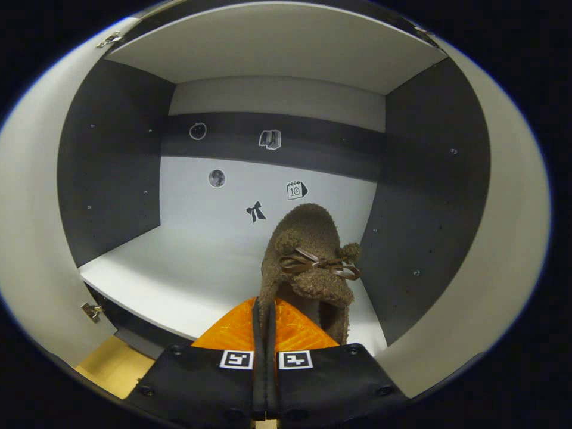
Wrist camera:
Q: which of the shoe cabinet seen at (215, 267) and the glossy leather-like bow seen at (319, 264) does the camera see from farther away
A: The shoe cabinet
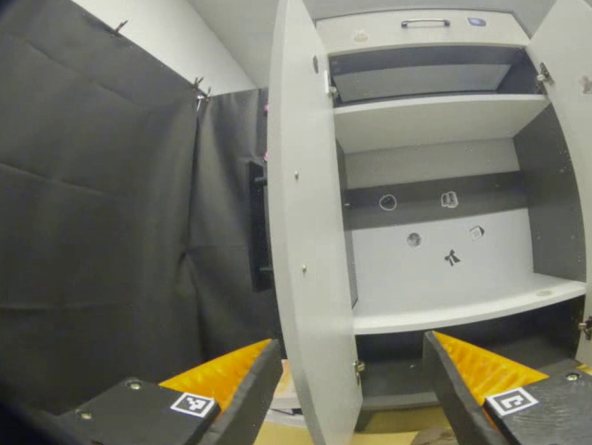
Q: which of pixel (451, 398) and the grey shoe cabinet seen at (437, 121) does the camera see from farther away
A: The grey shoe cabinet seen at (437, 121)
